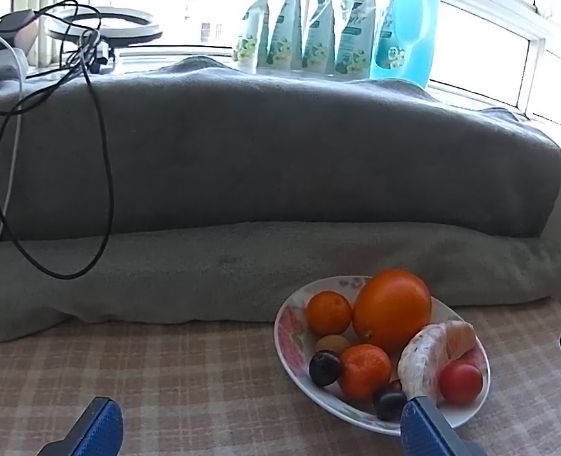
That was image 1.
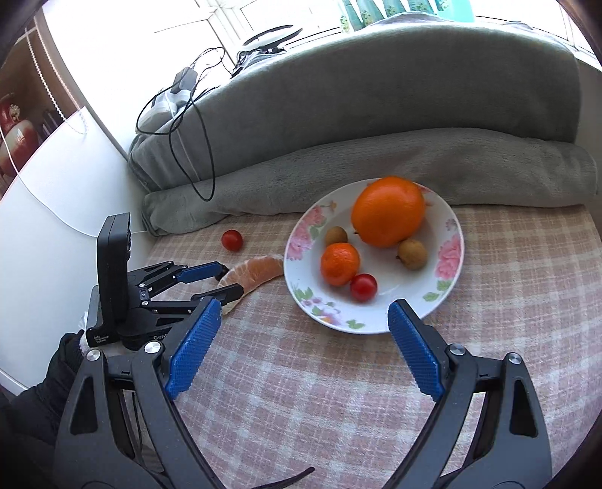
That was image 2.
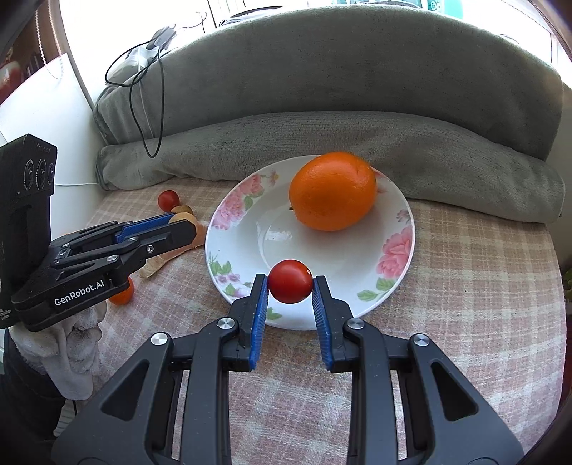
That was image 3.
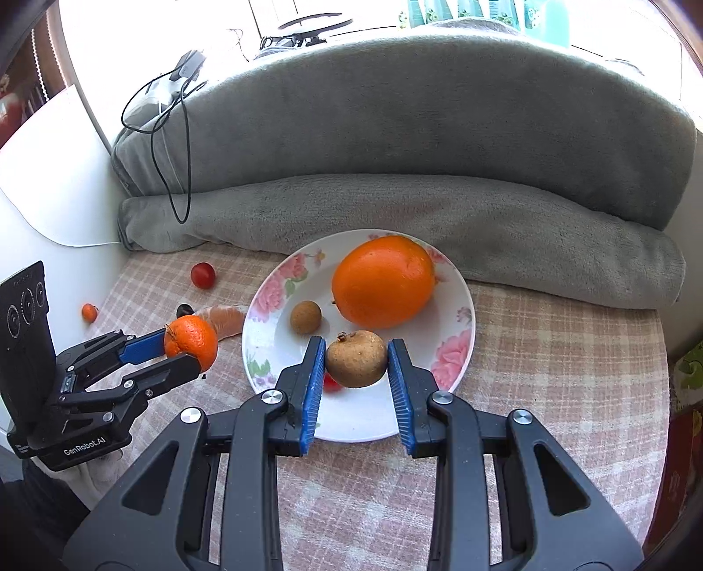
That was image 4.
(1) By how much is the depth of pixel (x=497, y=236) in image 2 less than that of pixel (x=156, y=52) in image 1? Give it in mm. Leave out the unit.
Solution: 715
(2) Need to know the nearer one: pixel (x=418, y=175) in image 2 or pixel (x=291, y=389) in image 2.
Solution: pixel (x=291, y=389) in image 2
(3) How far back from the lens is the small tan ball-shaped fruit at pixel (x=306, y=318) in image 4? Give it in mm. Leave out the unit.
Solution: 215
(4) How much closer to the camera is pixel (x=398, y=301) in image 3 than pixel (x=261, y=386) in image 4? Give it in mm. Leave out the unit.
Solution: 23
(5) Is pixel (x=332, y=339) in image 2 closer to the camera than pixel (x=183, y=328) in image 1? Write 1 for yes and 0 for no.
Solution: 1
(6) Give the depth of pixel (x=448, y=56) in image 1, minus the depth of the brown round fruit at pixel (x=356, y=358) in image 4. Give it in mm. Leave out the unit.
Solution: 1043
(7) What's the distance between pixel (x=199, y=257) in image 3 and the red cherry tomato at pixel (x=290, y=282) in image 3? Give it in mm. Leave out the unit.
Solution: 144
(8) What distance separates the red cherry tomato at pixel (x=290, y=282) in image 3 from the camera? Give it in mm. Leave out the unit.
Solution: 113
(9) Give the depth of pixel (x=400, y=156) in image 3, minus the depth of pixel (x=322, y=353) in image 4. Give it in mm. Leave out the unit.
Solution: 82
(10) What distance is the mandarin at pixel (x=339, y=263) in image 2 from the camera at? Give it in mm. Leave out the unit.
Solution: 203
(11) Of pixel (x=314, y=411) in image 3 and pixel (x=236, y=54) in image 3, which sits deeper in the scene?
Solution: pixel (x=236, y=54) in image 3
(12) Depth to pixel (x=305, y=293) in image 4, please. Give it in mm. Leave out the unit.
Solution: 240
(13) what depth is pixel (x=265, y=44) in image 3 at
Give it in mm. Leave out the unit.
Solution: 174
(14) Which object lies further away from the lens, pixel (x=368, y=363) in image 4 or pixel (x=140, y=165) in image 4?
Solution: pixel (x=140, y=165) in image 4
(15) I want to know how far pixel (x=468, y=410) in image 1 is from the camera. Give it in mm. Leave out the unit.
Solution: 235
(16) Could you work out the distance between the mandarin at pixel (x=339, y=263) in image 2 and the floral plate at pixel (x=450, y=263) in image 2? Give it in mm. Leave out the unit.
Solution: 99
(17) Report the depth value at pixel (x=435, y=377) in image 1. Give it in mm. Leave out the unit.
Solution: 250
